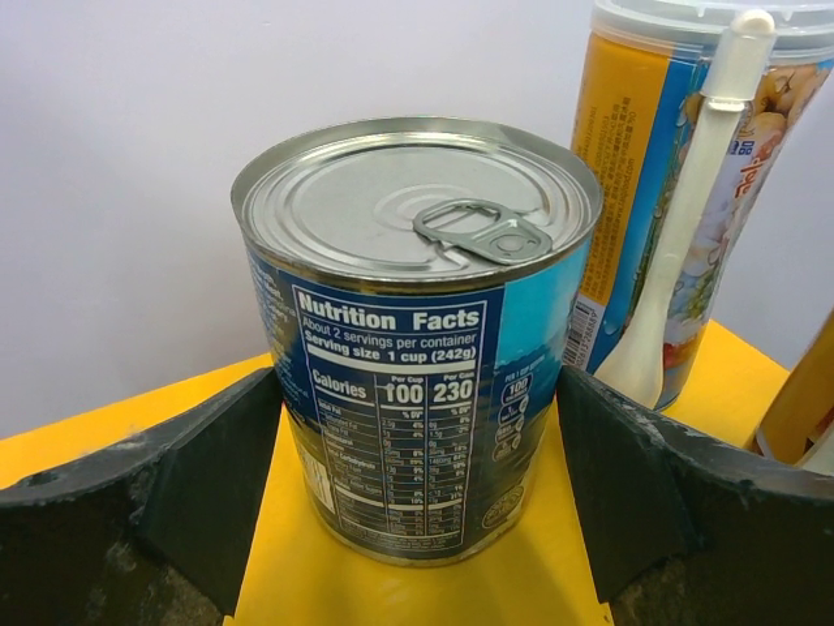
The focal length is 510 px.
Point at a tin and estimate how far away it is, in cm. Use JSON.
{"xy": [417, 339], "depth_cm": 9.5}
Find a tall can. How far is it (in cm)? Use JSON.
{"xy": [619, 157], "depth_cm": 14.6}
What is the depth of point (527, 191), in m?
0.116
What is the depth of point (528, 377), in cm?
11.5
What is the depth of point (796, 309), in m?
0.575
